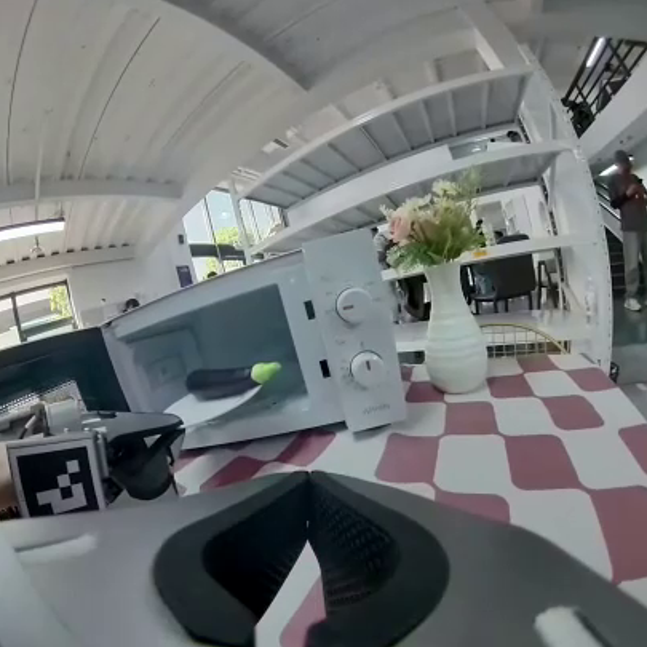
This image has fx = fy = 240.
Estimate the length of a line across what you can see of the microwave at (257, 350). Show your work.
Physical size ≈ 23.0 cm
Endpoints: (232, 273), (285, 432)
Size in pixels = √((285 - 232)² + (432 - 273)²) = 168 px
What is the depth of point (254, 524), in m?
0.071
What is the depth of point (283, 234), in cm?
142.6
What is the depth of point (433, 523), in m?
0.062
